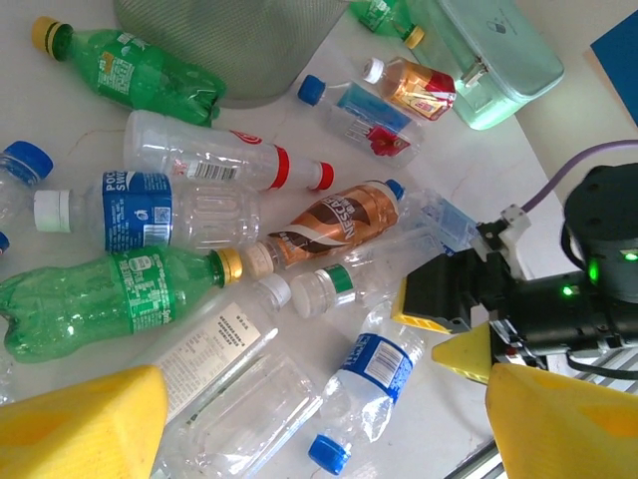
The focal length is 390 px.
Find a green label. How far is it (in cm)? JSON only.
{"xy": [141, 268], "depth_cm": 26.9}
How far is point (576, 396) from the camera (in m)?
0.072
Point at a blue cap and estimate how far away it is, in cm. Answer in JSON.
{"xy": [311, 90], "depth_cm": 45.1}
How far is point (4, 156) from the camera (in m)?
0.281
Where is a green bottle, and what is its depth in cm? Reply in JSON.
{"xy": [127, 70], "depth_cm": 32.9}
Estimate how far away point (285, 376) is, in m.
0.303
